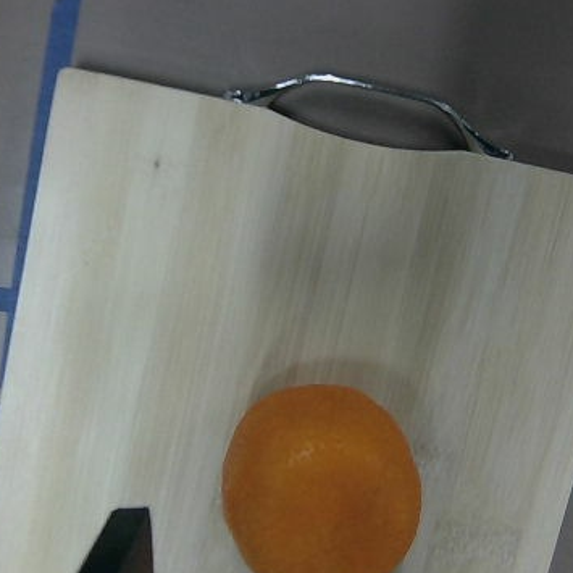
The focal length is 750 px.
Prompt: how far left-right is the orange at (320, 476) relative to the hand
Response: 1.2 centimetres left

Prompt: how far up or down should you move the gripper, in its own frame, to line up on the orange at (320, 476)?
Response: 2.4 centimetres down

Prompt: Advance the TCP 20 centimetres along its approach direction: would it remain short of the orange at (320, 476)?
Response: no

